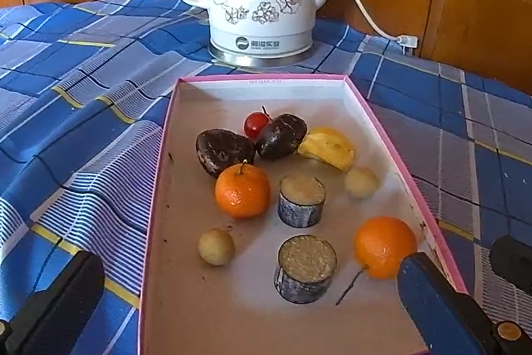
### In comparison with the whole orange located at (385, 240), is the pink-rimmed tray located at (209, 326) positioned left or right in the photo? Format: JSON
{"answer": "left"}

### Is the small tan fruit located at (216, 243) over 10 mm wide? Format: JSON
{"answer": true}

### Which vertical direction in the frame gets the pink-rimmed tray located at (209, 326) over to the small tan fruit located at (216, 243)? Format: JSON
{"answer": "up"}

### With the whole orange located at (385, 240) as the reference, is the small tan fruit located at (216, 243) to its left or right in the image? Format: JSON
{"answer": "left"}

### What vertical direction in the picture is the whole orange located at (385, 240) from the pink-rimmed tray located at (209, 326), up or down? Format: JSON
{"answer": "up"}

